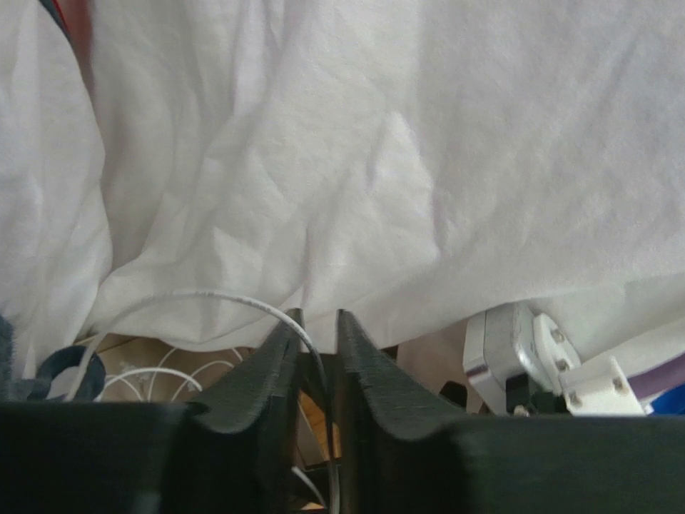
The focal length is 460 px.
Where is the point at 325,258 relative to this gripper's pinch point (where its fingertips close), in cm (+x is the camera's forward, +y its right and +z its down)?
(6.4, 0.0, -2.0)

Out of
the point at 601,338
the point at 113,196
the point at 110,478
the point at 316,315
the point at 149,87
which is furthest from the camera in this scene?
the point at 113,196

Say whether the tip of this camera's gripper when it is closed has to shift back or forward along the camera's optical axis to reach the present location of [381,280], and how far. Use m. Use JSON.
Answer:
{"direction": "forward", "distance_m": 0.050}

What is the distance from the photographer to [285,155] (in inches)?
7.70

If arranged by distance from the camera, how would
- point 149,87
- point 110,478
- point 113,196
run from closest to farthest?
point 110,478
point 149,87
point 113,196

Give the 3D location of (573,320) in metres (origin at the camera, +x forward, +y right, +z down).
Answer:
(0.188, 0.092, 0.025)

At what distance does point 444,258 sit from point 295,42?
0.102 meters

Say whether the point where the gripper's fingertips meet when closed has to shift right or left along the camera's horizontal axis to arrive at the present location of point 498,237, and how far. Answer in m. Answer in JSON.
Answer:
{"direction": "right", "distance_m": 0.063}

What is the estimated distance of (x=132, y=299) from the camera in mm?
308

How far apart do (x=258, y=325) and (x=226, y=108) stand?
0.387 feet

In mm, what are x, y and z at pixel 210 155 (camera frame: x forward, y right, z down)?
(245, -71, -55)

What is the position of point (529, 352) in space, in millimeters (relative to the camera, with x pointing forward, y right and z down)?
(200, 79, 40)

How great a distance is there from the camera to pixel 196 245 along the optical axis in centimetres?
26.0

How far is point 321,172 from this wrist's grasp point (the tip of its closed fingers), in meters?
0.069

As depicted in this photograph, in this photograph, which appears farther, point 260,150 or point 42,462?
point 260,150

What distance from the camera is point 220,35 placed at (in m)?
0.221

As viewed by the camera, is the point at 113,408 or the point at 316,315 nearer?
the point at 113,408

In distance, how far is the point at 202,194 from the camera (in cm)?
25.1

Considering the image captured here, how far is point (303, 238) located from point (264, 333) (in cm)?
7.0

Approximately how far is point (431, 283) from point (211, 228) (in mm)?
124

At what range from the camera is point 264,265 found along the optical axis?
240 millimetres

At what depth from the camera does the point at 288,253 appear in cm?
22.8

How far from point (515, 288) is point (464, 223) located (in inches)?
1.22

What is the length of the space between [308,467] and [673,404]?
49.6cm

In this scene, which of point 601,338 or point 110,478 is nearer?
point 110,478

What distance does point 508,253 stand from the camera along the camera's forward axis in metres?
0.166

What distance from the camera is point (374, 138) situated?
0.554 ft
